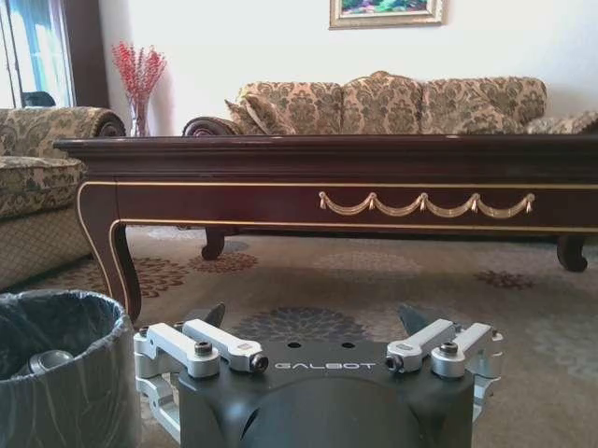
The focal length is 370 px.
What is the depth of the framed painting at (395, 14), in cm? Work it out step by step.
Real span: about 78.0 cm
Edge pixels: (331, 14), (442, 14)
Apparent span = 442 - 331 = 111 px
Depth = focal length * real span / apparent span = 370 * 78.0 / 111 = 260.0 cm
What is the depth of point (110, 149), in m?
0.842
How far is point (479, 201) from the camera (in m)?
0.783
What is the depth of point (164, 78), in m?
2.903
